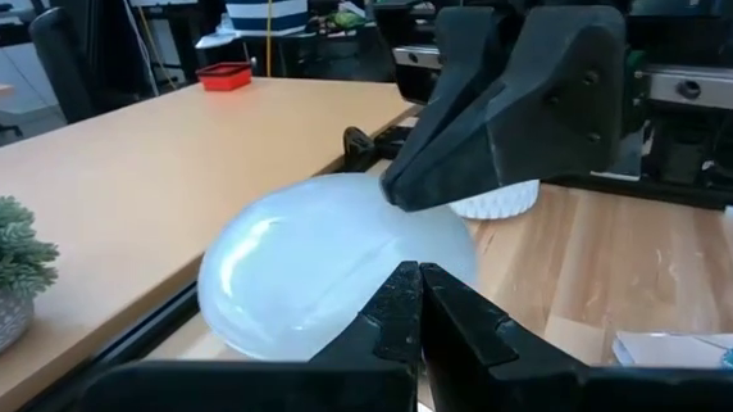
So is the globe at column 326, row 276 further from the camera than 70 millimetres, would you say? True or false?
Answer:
true
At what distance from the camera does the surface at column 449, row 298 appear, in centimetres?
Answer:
Roughly 8.1 centimetres.
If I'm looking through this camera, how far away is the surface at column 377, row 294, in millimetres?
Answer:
Roughly 85 millimetres.
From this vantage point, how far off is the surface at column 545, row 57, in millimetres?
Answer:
The depth is 129 millimetres.
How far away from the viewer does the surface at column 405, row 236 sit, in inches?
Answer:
It's about 6.0 inches away.
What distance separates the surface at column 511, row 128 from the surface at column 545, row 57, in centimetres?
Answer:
Just about 2.4 centimetres.
